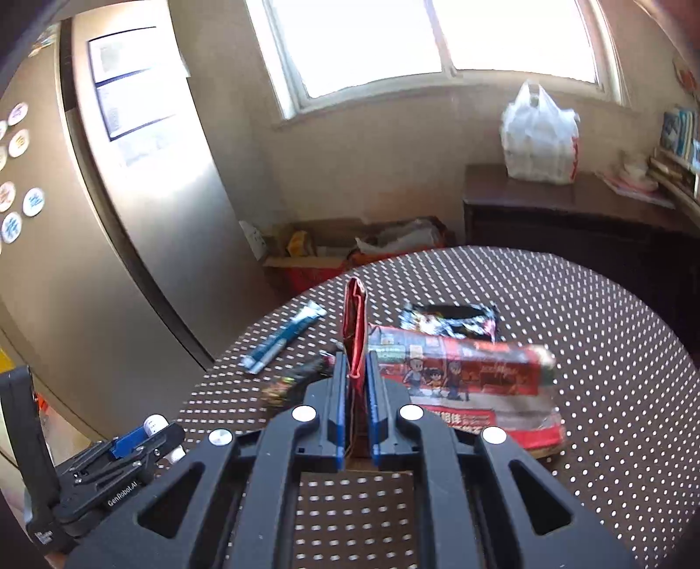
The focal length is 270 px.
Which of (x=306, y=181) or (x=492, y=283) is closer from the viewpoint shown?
(x=492, y=283)

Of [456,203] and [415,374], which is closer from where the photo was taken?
[415,374]

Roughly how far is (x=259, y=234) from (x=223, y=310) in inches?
20.86

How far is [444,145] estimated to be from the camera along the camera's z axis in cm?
87.1

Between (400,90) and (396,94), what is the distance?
0.081ft

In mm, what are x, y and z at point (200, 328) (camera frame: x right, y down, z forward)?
(-554, 130, 867)

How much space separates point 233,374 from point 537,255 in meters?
0.386

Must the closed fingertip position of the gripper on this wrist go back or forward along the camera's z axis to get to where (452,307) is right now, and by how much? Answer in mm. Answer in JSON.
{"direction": "forward", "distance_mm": 120}

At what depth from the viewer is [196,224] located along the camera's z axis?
0.819 metres

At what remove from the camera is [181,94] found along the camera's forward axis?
0.629 metres

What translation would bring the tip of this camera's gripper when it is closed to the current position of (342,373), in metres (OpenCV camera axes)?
(-0.005, -0.006, -0.028)

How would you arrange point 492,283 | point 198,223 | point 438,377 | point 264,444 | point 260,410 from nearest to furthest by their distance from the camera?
point 264,444 → point 438,377 → point 260,410 → point 492,283 → point 198,223

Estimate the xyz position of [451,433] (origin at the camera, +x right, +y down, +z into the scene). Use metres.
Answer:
(0.028, 0.040, 0.065)

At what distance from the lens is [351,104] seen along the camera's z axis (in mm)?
887

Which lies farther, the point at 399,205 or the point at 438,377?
the point at 399,205

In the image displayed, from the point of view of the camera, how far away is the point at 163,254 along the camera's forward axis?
71.1 cm

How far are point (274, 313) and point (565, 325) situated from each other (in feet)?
1.077

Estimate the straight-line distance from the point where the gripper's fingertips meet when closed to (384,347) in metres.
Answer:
0.022

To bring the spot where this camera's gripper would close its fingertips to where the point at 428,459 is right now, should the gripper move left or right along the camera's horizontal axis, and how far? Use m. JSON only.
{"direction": "right", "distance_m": 0.018}

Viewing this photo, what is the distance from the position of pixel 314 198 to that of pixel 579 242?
112.9 cm

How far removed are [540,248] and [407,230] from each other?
1.641ft

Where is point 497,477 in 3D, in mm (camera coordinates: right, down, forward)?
(35, 44, 47)

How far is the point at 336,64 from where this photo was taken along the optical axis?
35.27 inches

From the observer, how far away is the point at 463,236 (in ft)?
3.506

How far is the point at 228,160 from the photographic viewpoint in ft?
4.123

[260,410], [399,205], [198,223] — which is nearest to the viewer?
[260,410]

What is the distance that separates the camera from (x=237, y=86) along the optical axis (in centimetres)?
94.2
